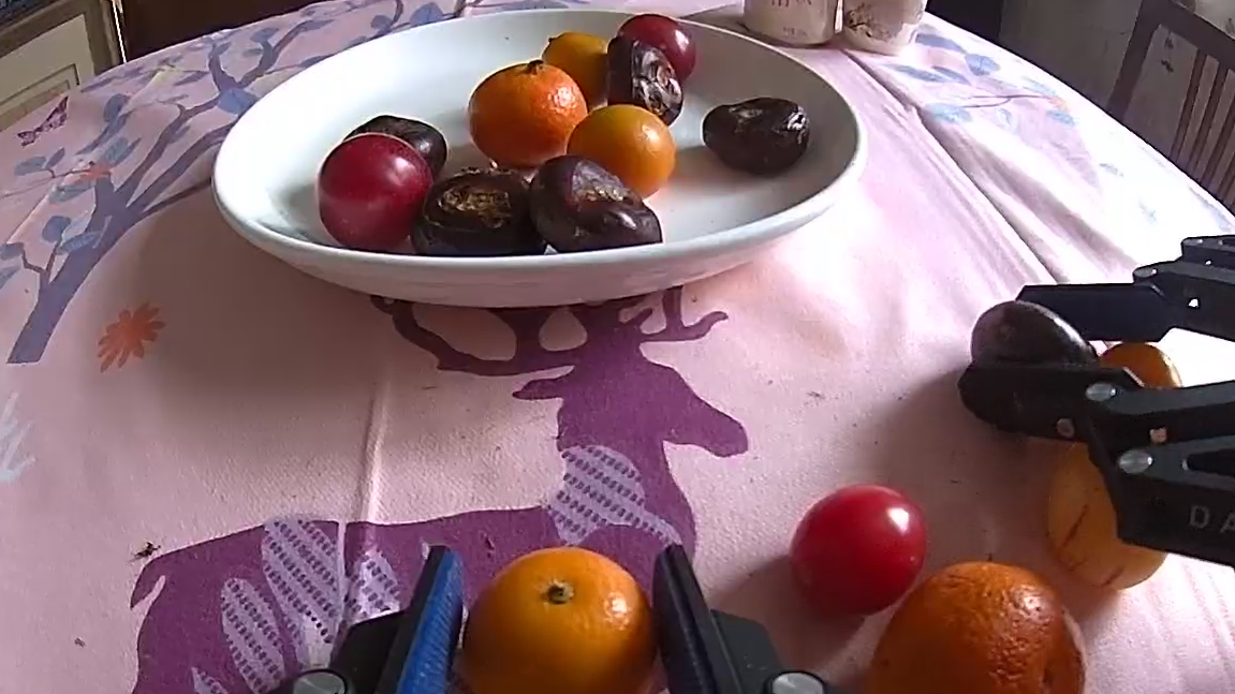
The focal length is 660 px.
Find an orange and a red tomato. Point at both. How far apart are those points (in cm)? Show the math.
Orange: pixel (555, 653), depth ≈ 10.0 cm
Red tomato: pixel (859, 547), depth ≈ 11.9 cm
Difference across the image ≈ 6.2 cm
Depth difference = 11.9 − 10.0 = 1.9 cm
Straight-line distance = √(difference across the image² + depth difference²) = √(6.2² + 1.9²) = 6.5 cm
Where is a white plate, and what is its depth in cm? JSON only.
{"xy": [716, 212], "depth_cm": 22.2}
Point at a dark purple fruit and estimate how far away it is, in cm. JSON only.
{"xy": [758, 135], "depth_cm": 22.3}
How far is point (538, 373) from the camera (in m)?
0.18
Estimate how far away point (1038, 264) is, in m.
0.21
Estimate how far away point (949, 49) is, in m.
0.36
